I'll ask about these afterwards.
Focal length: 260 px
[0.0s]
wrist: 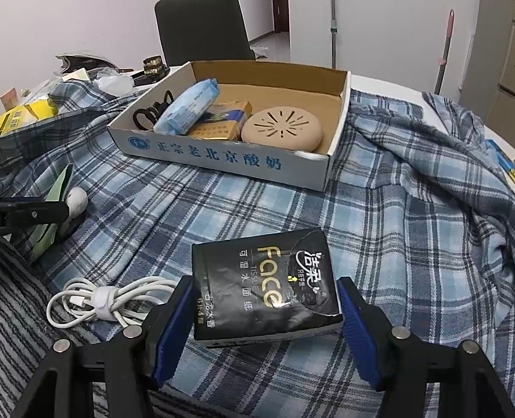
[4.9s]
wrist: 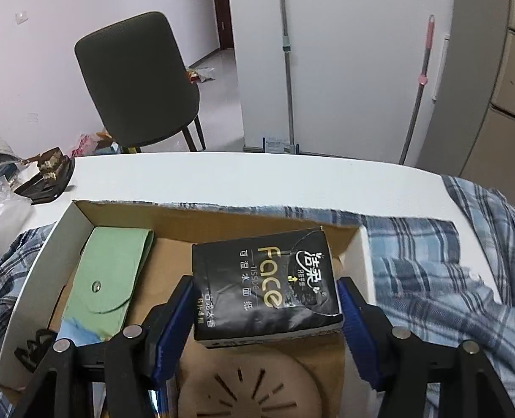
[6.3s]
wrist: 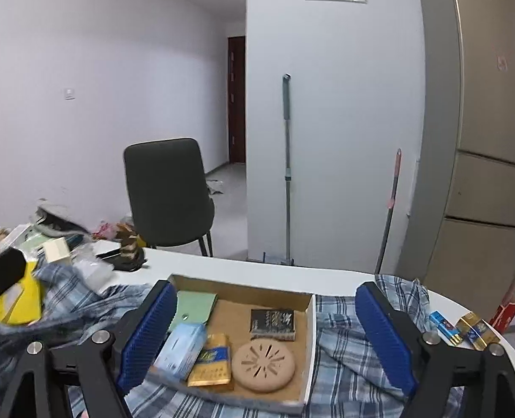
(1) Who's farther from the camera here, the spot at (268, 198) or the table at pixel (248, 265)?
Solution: The spot at (268, 198).
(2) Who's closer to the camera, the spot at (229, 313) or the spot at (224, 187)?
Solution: The spot at (229, 313).
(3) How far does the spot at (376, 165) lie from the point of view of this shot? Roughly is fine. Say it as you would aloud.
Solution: One hundred twenty-four centimetres.
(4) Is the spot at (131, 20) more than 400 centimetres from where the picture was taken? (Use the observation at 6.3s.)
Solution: No.
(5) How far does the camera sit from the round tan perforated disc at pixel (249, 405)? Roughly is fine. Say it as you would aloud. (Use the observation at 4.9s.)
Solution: Eleven centimetres.
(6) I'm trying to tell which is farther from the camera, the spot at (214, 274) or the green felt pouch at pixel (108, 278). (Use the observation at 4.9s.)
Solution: The green felt pouch at pixel (108, 278).
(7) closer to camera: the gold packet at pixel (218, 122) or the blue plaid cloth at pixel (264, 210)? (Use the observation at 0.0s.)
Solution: The blue plaid cloth.
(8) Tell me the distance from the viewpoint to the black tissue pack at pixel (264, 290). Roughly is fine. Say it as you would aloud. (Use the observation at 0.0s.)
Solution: Ten centimetres.
